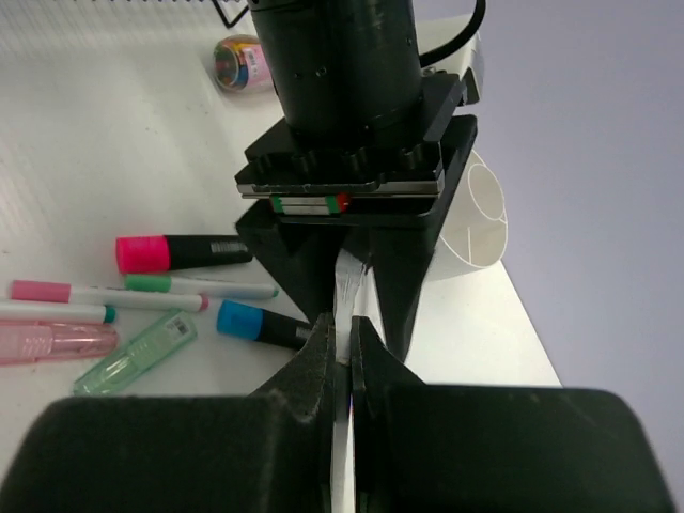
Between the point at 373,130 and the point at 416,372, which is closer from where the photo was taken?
the point at 373,130

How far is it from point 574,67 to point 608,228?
0.200 m

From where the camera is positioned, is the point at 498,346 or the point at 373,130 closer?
the point at 373,130

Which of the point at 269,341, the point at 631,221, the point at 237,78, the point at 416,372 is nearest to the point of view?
the point at 269,341

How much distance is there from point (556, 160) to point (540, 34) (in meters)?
0.151

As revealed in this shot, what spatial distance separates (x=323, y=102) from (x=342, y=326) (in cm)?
7.7

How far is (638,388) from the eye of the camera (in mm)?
583

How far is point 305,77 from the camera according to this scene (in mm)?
142

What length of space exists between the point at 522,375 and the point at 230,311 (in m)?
0.445

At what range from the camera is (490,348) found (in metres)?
0.558

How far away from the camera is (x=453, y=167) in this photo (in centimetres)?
16.2

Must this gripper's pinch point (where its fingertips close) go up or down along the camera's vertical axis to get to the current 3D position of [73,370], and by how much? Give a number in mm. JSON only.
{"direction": "down", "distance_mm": 47}

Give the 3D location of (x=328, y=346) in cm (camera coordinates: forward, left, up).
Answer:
(11.0, 0.5, -2.3)

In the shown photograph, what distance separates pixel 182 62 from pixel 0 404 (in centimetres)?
29.7

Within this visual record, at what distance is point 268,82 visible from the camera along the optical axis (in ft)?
1.313

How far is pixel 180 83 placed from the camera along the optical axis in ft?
1.206

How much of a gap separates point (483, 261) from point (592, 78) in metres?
0.254

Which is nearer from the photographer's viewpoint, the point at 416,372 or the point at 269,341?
the point at 269,341

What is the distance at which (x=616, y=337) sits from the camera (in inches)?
22.64

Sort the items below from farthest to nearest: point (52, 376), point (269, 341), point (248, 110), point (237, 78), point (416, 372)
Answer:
point (416, 372) > point (248, 110) > point (237, 78) > point (269, 341) > point (52, 376)

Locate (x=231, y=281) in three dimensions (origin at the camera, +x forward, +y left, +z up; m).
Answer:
(0.347, 0.096, -0.018)

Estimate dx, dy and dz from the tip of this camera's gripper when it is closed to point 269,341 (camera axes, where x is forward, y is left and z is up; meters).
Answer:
(0.199, 0.062, -0.044)

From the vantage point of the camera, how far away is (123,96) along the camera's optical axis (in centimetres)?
33.2

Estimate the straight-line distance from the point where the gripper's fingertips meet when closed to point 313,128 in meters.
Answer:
0.072

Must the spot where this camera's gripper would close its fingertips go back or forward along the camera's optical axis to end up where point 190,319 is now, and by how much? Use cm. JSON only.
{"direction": "forward", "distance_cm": 16.1}

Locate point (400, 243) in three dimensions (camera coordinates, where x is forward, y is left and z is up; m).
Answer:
(0.147, -0.018, 0.006)

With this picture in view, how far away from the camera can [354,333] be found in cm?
12.3
